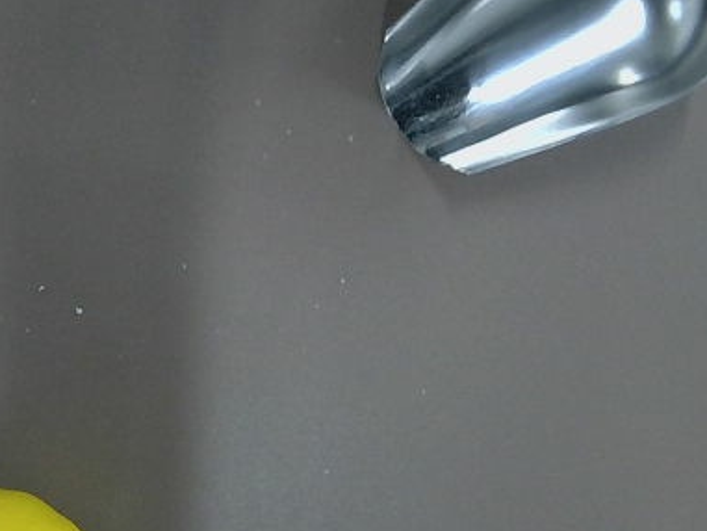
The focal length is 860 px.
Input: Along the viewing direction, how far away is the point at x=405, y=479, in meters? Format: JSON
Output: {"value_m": 0.395}
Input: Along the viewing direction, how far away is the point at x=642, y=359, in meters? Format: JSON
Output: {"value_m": 0.395}
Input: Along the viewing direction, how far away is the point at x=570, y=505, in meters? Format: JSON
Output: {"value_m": 0.401}
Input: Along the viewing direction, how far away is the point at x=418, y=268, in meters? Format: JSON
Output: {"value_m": 0.384}
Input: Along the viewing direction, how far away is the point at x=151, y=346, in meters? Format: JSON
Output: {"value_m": 0.381}
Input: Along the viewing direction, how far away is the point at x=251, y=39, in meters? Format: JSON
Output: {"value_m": 0.367}
